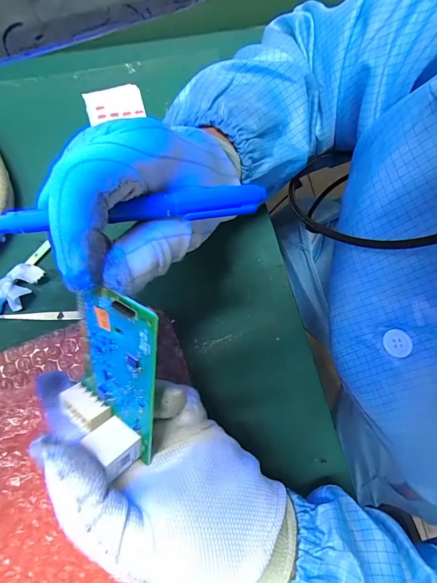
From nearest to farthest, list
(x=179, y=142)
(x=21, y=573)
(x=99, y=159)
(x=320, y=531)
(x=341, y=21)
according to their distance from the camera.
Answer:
(x=99, y=159), (x=179, y=142), (x=320, y=531), (x=21, y=573), (x=341, y=21)

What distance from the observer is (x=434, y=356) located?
0.205 meters

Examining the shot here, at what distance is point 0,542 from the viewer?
0.692 feet

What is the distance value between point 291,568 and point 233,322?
0.558ft

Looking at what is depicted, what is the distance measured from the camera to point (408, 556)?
196 mm

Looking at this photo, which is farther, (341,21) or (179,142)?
(341,21)

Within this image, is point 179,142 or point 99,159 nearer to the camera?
point 99,159

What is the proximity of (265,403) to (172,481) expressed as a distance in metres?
0.122

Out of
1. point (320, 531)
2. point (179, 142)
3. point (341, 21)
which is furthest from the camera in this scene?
point (341, 21)

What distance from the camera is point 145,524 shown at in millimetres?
144

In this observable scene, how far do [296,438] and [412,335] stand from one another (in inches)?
4.84

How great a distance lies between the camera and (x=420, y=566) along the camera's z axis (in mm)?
187

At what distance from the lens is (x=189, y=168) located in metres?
0.162

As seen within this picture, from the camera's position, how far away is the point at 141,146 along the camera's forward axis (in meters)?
0.143

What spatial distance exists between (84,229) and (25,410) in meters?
0.158

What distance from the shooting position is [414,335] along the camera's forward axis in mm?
217

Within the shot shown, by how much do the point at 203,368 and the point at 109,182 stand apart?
0.181 metres

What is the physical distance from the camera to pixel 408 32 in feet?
0.719

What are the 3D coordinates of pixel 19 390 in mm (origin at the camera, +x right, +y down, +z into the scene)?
(-136, 68, 224)

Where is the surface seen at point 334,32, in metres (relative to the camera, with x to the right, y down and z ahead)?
(0.091, -0.202, 0.263)

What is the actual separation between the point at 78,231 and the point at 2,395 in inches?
6.37

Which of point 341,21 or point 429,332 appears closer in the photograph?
point 429,332

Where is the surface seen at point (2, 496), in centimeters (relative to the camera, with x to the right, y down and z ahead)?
(-14.3, 13.5, 21.3)
